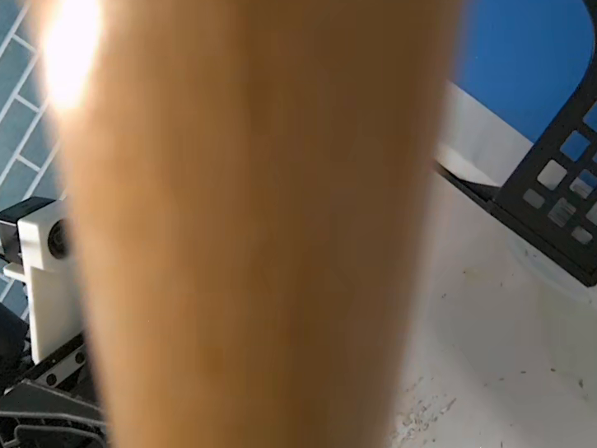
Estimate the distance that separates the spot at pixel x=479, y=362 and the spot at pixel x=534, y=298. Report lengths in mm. Approximately 59 mm.
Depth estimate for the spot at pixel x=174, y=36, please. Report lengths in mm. Approximately 62 mm.
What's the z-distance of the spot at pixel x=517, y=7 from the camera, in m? Approximately 0.359 m.
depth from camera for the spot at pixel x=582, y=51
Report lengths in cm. Approximately 35.9 cm.
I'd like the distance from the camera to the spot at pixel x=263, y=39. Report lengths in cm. Approximately 6.1 cm.
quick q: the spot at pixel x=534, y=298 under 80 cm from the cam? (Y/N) Y.
